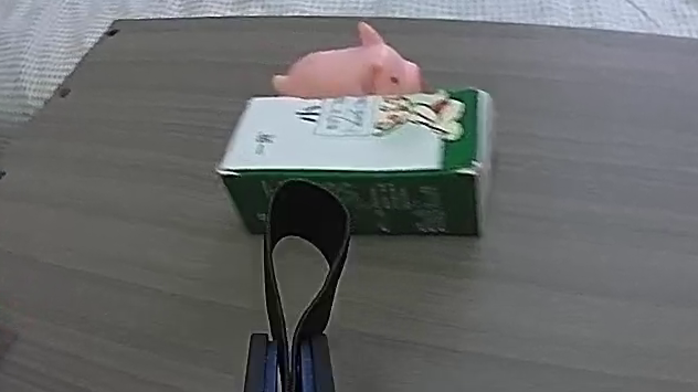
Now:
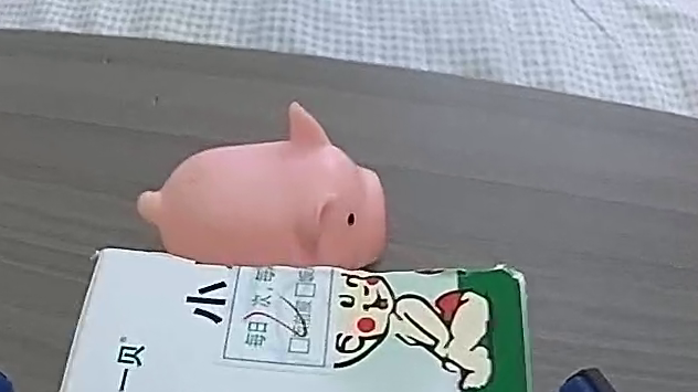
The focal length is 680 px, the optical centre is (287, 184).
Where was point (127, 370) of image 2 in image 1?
[262, 144]
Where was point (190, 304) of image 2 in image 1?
[299, 115]
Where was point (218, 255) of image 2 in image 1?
[316, 96]
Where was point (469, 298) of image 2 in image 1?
[451, 102]
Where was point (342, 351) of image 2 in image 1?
[379, 129]
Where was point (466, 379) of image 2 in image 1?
[446, 135]
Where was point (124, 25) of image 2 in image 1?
hidden
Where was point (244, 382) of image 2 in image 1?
[325, 145]
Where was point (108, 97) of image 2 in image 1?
[257, 49]
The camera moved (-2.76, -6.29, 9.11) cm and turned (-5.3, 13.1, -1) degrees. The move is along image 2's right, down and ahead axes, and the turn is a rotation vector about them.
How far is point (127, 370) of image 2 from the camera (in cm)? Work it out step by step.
In image 1: (262, 144)
Lens distortion: too large to triangulate
Depth by eye ≈ 10.9 cm
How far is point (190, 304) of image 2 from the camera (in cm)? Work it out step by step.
In image 1: (299, 115)
Lens distortion: small
Without the rotation = (299, 115) rotated by (5.3, -13.1, 1) degrees = (142, 47)
Disparity in y = 47 - 304 = -257 px
Pixels from centre = 47 - 184 = -137 px
Depth = (focal length × move down - pixels from centre × move ahead) / disparity = (680 × (-6.29) - (-137) × 9.11) / (-257) = (-4277.2 - (-1248.07)) / (-257) = -3029.13 / (-257) = 11.8 cm
